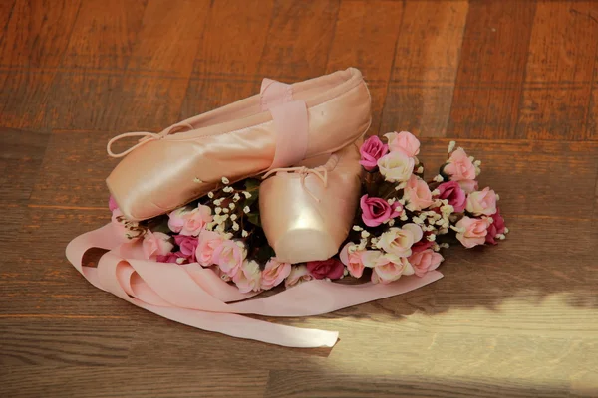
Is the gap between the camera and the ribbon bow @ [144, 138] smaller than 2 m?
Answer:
yep
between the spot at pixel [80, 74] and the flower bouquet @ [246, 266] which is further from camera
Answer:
the spot at pixel [80, 74]
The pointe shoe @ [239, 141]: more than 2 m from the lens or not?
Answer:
nope
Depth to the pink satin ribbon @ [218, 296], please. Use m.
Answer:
1.085 m
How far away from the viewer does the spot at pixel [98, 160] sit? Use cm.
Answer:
121.8 cm
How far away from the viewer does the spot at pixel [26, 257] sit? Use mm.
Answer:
1153 mm
